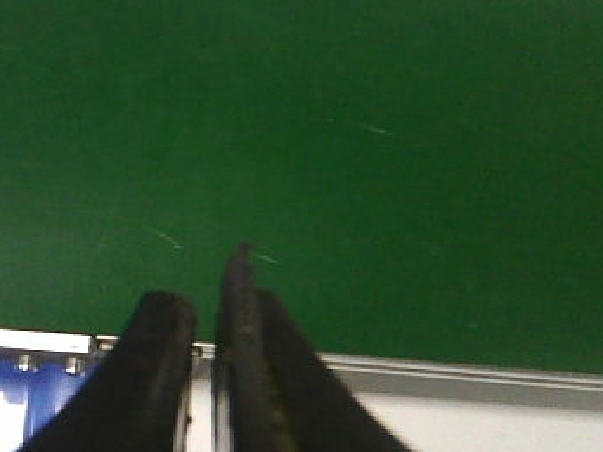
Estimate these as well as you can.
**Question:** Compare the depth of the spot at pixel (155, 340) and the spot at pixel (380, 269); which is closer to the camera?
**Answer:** The spot at pixel (155, 340)

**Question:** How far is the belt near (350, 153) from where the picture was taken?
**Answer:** About 0.301 m

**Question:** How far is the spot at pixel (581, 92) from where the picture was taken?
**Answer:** About 0.328 m

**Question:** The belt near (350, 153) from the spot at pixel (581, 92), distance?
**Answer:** About 0.093 m

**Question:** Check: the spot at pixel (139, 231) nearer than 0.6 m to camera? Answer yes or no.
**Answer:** Yes

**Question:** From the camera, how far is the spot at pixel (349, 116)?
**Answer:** About 0.305 m

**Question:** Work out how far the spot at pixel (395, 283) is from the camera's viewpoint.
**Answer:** About 0.289 m

